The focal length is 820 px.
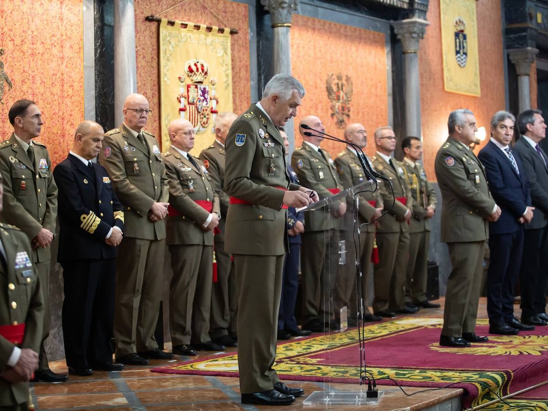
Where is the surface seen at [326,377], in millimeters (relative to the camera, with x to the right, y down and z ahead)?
(224, 734, 3477)

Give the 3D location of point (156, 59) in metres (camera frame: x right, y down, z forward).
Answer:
(-0.91, -1.14, 6.36)

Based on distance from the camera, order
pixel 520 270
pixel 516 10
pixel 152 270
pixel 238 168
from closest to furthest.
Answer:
1. pixel 238 168
2. pixel 152 270
3. pixel 520 270
4. pixel 516 10

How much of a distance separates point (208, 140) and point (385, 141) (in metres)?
1.69

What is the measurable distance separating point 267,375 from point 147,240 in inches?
68.2

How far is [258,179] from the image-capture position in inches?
141

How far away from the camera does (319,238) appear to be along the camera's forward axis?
637 cm

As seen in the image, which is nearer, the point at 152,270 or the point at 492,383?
the point at 492,383

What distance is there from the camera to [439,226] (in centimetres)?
937

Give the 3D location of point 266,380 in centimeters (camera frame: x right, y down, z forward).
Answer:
(-3, 77, 357)

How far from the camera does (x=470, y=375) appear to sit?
13.4ft

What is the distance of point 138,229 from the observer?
5.00m

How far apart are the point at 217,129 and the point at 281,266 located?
2.33 meters

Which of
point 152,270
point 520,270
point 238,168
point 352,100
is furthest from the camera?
point 352,100

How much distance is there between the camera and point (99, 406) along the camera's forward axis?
146 inches

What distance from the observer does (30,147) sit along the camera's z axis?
14.9ft

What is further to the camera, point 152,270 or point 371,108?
point 371,108

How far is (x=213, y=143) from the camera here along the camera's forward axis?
5.99 meters

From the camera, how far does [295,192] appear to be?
11.2ft

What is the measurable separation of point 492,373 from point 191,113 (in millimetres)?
3398

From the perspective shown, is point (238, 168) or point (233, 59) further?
point (233, 59)

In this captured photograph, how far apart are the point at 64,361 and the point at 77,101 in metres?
1.78

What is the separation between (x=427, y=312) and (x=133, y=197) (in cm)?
344
